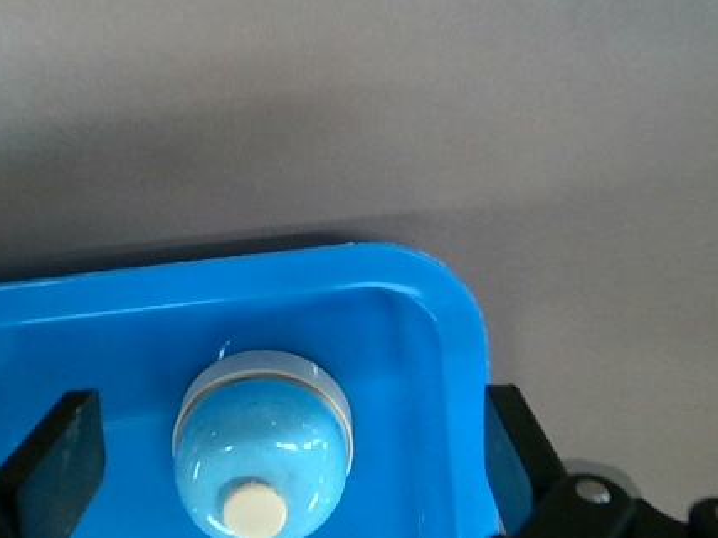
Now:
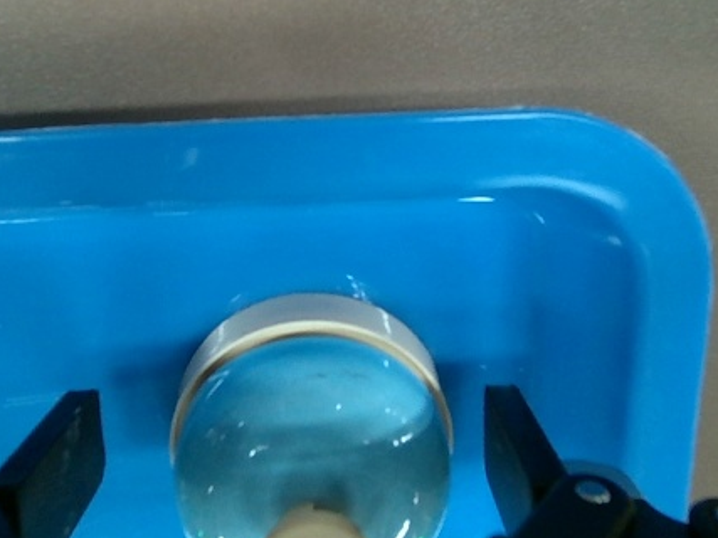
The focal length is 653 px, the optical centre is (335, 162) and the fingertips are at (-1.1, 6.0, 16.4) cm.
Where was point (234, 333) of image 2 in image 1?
[212, 376]
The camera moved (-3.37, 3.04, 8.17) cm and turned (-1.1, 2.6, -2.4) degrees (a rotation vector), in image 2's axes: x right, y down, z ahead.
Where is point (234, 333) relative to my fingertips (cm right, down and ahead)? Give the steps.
In image 1: (212, 376)
Lens distortion: small
With the camera's turn undone = (212, 376) rotated by (1.1, -2.6, 2.4) degrees = (173, 358)
Disparity in x = 173 - 234 = -61 px
Pixels from centre = 173 - 335 = -162 px
Depth = (focal length * move right - pixels from centre * move ahead) / disparity = (653 * (-3.37) - (-162) * 8.17) / (-61) = (-2200.61 - (-1323.54)) / (-61) = -877.07 / (-61) = 14.4 cm
Right of the camera = (x - centre x) * depth / focal length = (234 - 335) * 14.4 / 653 = -2.2 cm
Down from the camera = (y - centre y) * depth / focal length = (333 - 162) * 14.4 / 653 = 3.8 cm
Offset = (right, down, depth) - fingertips = (-2.2, 3.8, 14.4) - (-1.1, 6.0, 16.4) = (-1.1, -2.2, -2.0) cm
If I closed now, would that point be between the fingertips? no
